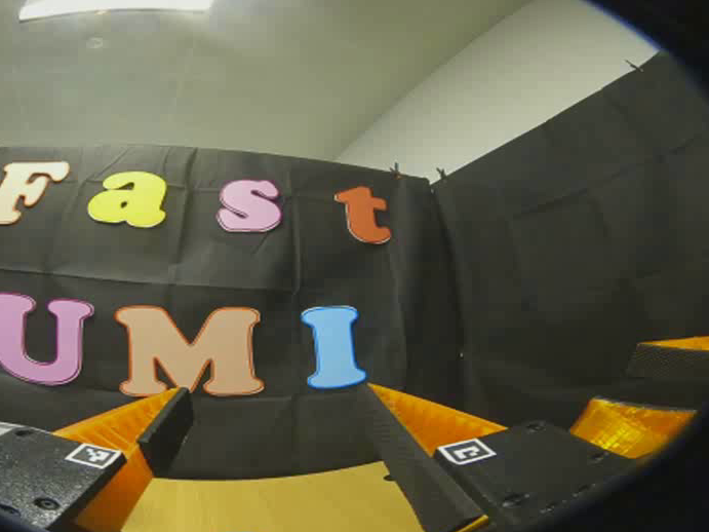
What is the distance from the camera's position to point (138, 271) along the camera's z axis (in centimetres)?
68.1

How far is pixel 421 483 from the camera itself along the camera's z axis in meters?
0.075

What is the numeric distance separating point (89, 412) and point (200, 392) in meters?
0.284

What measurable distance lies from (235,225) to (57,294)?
544mm

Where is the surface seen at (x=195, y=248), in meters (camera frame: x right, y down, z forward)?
(-0.418, -0.053, 0.783)

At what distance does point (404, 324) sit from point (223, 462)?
641 mm

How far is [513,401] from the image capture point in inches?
29.43

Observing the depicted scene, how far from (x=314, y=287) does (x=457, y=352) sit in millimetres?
522

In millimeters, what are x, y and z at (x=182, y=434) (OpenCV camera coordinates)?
(-71, 88, 112)

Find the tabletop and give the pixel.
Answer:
(316,505)

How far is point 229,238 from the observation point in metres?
0.838

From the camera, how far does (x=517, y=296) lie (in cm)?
85.5

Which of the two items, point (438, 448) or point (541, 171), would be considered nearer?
point (438, 448)

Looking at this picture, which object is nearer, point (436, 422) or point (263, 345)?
point (436, 422)

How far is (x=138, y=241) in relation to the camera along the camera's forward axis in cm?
71.3

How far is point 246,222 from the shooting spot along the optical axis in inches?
34.92

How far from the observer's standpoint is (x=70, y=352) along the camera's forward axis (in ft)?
1.688

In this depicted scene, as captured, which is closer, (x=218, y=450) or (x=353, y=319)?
(x=218, y=450)
